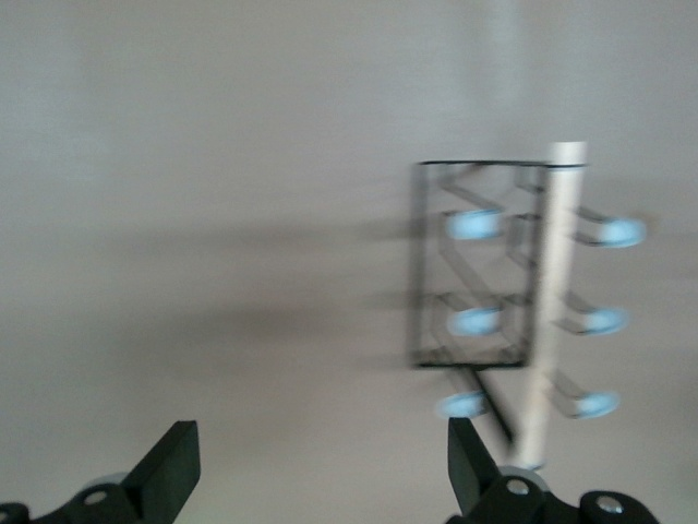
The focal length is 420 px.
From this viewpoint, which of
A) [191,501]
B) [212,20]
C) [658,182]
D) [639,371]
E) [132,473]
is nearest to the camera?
[132,473]

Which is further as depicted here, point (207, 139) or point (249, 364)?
point (249, 364)

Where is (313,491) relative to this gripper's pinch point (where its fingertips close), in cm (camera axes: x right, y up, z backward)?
(-3.9, -22.3, -36.9)

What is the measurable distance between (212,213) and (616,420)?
52.9 cm

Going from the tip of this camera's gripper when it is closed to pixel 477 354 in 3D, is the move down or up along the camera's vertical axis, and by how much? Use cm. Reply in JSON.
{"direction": "down", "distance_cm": 3.8}

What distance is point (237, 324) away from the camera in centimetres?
47.7

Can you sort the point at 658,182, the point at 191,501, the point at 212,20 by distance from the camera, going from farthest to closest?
1. the point at 191,501
2. the point at 658,182
3. the point at 212,20

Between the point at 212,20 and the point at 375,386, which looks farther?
the point at 375,386

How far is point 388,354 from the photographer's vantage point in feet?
1.591

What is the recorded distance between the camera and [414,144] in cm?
42.7

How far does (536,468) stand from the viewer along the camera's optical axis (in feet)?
1.709

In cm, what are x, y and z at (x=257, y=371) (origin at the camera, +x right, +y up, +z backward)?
(-11.0, -12.2, -49.2)

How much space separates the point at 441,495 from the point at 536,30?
1.757ft

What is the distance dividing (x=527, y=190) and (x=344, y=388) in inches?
11.75

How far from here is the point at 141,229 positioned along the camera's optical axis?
0.451 metres

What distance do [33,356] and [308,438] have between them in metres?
0.336

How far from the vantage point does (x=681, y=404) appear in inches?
19.62

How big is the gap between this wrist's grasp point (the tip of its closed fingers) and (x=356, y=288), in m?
0.304

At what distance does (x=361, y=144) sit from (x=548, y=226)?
21.3 centimetres

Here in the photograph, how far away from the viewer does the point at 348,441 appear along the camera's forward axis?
51.4 cm

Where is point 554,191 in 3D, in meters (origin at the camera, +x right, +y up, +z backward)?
(0.207, 0.077, -0.430)

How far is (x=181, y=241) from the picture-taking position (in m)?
0.454

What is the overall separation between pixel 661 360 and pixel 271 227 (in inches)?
18.49

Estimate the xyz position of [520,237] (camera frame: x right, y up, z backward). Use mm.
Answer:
(179, 31, -449)

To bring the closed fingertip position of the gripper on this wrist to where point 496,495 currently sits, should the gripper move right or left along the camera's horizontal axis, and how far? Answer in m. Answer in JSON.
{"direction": "right", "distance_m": 0.045}

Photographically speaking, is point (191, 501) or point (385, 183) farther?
point (191, 501)

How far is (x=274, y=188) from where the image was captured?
43.9cm
